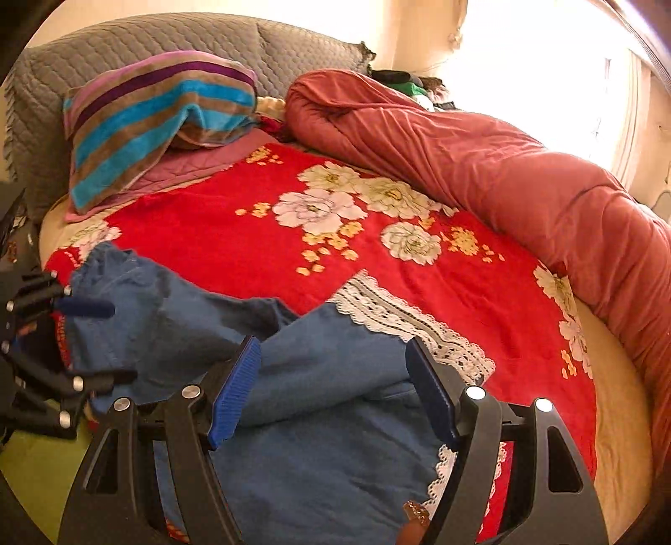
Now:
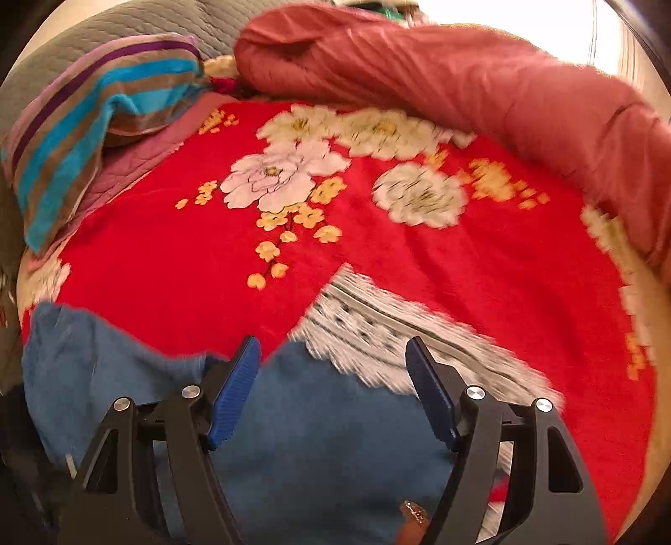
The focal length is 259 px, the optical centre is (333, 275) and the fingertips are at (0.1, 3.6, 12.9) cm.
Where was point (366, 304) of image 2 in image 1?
[374, 293]
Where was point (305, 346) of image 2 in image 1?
[335, 306]
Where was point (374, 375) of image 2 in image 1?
[376, 328]
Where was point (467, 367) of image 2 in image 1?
[430, 337]
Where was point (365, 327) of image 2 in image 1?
[371, 305]
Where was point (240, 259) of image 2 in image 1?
[290, 257]
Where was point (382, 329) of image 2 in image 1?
[382, 307]
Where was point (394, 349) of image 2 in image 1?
[388, 318]
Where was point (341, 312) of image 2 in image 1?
[357, 294]
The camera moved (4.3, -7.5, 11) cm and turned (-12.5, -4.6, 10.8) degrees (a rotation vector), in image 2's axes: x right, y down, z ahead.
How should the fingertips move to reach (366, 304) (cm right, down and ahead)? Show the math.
Match in image 1: (374, 293)
Lens distortion: small
Without the rotation = (374, 293) rotated by (12.5, 4.6, -10.8) degrees = (394, 226)
Shift in y = 226 - 304 = -78 px
Pixels from centre = 226 - 275 = -49 px
Depth = (focal length × move down - pixels from centre × move ahead) / shift = (259 × (-7.5) - (-49) × 11) / (-78) = (-1942.5 - (-539)) / (-78) = -1403.5 / (-78) = 18.0 cm
Right of the camera = (x - centre x) × depth / focal length = (366 - 333) × 18.0 / 259 = 2.3 cm
Down from the camera = (y - centre y) × depth / focal length = (304 - 275) × 18.0 / 259 = 2.0 cm
Offset = (right, down, depth) - fingertips = (2.3, 2.0, 18.0) - (0.1, 3.6, 12.9) = (2.2, -1.6, 5.1) cm
Would the fingertips close on that exact spot? no
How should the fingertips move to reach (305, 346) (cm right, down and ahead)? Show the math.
Match in image 1: (335, 306)
Lens distortion: small
Without the rotation = (335, 306) rotated by (12.5, 4.6, -10.8) degrees = (356, 247)
Shift in y = 247 - 346 = -99 px
Pixels from centre = 247 - 275 = -28 px
Depth = (focal length × move down - pixels from centre × move ahead) / shift = (259 × (-7.5) - (-28) × 11) / (-99) = (-1942.5 - (-308)) / (-99) = -1634.5 / (-99) = 16.5 cm
Right of the camera ≈ -1.8 cm
Down from the camera ≈ 4.7 cm
Offset = (right, down, depth) - fingertips = (-1.8, 4.7, 16.5) - (0.1, 3.6, 12.9) = (-1.9, 1.1, 3.6) cm
Would the fingertips close on that exact spot? no
